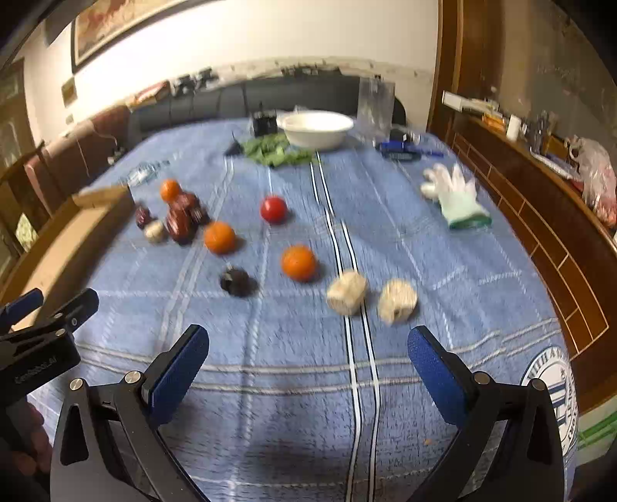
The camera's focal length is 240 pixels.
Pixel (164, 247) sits 237 millimetres from the camera.
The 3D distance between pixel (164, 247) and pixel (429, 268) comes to 283 millimetres.
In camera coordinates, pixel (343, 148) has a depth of 402 millimetres.
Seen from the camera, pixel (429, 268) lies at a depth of 207 millimetres.
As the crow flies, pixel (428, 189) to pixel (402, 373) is 245 millimetres.
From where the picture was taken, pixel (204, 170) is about 369 millimetres away.
